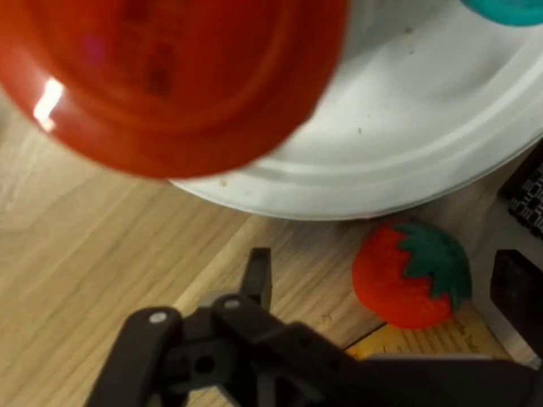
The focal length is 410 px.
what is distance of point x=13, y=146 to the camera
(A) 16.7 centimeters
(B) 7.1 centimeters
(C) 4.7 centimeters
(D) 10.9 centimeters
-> A
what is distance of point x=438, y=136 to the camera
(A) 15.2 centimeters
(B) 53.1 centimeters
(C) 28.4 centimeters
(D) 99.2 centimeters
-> A
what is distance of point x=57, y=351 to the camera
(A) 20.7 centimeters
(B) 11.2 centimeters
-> A
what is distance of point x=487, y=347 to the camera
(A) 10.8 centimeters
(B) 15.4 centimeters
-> B
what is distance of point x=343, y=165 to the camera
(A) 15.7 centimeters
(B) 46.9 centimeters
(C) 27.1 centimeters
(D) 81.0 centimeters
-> A
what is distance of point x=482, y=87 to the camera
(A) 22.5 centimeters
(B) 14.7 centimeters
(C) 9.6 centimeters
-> B
